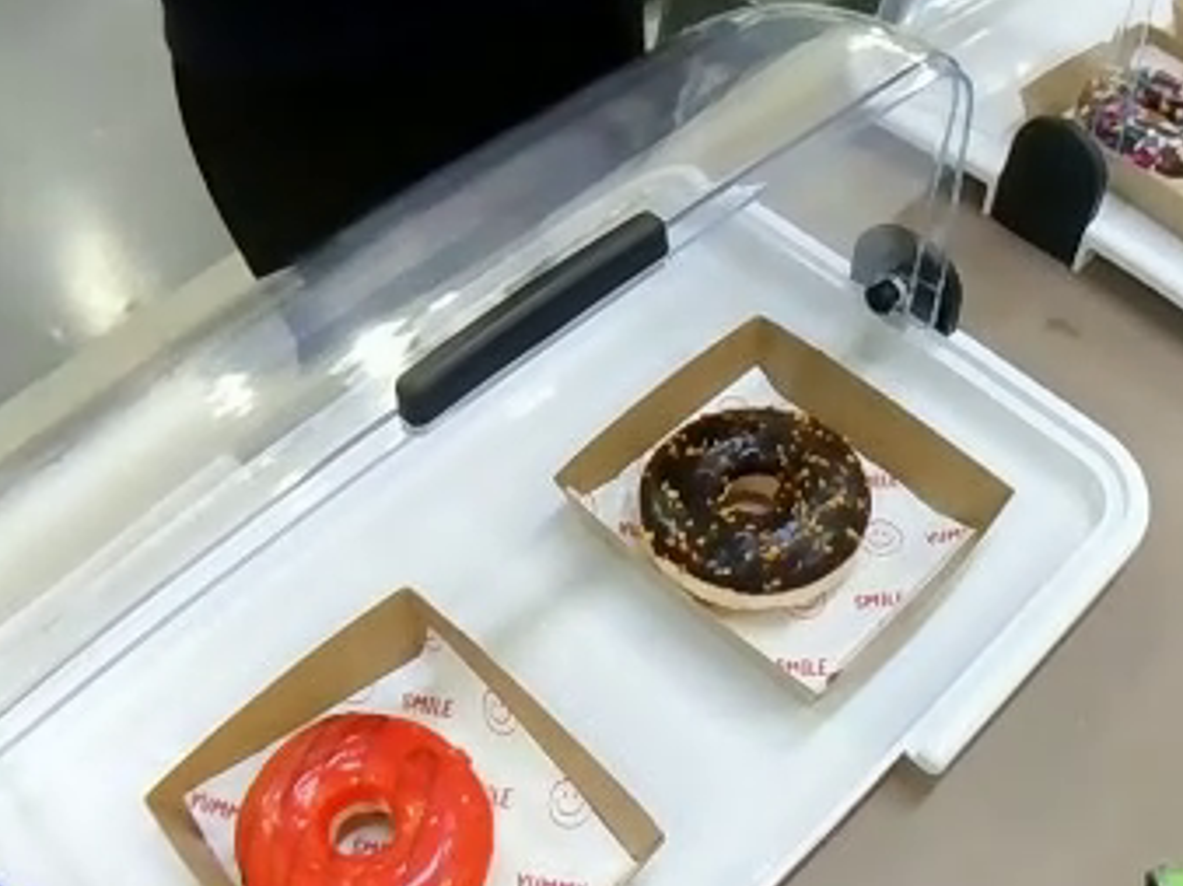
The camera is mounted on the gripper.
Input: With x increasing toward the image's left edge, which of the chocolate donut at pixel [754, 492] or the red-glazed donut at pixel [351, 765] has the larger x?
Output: The red-glazed donut.
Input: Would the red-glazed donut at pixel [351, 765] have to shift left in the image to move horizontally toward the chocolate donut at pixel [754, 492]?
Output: No.
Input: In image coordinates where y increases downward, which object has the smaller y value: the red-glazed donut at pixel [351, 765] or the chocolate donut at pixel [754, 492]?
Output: The chocolate donut.
